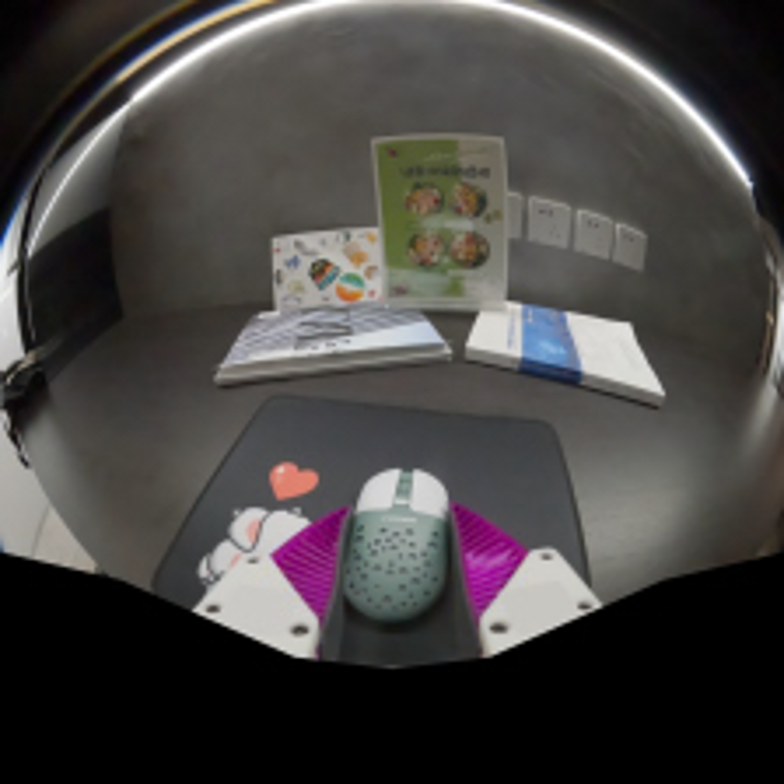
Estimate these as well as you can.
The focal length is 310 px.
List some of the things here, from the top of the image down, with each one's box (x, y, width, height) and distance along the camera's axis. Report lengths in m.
- green menu sign: [371, 136, 137, 176]; 0.410 m
- white wall socket: [508, 192, 17, 46]; 0.451 m
- white wall socket: [528, 196, 42, 52]; 0.452 m
- white wall socket: [574, 210, 38, 49]; 0.443 m
- white wall socket: [612, 224, 36, 49]; 0.427 m
- white blue book: [466, 301, 199, 105]; 0.369 m
- white blue book: [214, 304, 238, 81]; 0.405 m
- black mouse pad: [154, 396, 434, 213]; 0.242 m

